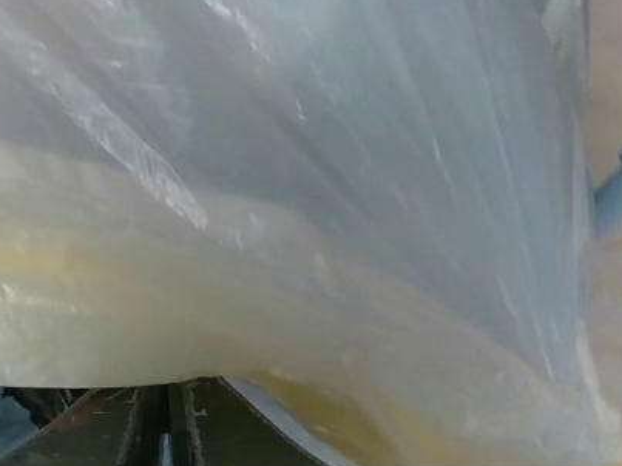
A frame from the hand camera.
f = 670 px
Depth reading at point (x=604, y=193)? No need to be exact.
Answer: Estimated at 244 mm.
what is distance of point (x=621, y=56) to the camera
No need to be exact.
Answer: 375 mm, roughly.
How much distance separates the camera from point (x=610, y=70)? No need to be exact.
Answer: 374 mm from the camera.
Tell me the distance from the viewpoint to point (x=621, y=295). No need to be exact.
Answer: Somewhere near 337 mm.
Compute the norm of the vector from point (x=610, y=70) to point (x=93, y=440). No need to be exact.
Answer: It's about 361 mm.
